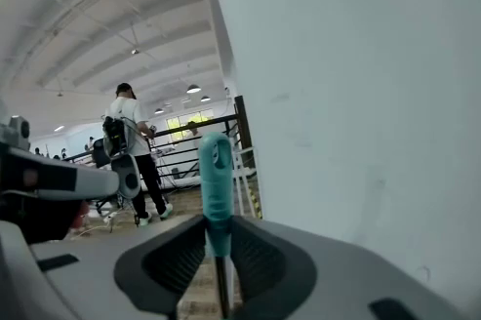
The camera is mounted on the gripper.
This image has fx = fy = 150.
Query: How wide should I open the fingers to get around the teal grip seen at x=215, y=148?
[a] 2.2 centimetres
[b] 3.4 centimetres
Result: [a]
